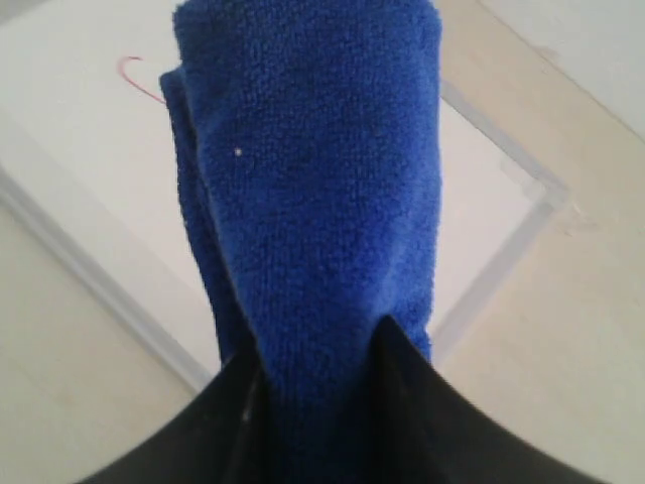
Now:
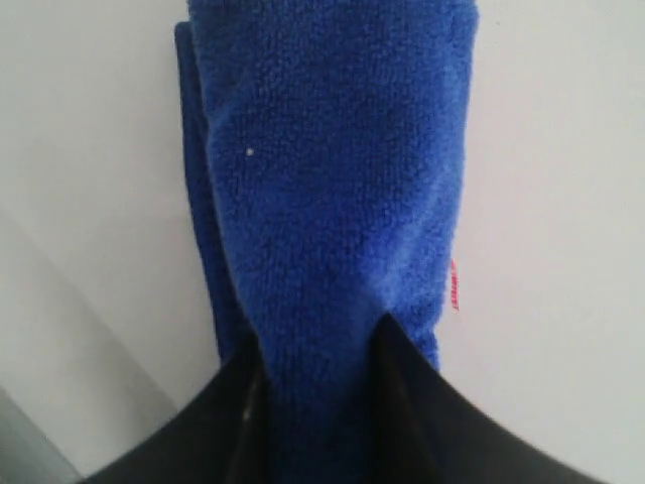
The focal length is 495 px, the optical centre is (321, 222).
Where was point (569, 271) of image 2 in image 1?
hidden
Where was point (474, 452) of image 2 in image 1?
on the gripper
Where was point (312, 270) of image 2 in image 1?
moved
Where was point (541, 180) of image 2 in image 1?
hidden
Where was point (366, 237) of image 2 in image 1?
moved
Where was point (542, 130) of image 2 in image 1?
hidden
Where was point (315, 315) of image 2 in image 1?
moved
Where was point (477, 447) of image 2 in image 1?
on the gripper
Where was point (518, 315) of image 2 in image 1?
hidden
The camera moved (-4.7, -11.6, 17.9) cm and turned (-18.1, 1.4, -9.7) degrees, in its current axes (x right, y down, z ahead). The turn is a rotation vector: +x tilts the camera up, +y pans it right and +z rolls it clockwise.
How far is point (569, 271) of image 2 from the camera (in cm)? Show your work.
In image 1: hidden, so can't triangulate
Depth ≈ 16.0 cm
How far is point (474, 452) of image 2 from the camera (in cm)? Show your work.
In image 1: it moves with the camera, so can't triangulate
Depth ≈ 5.9 cm
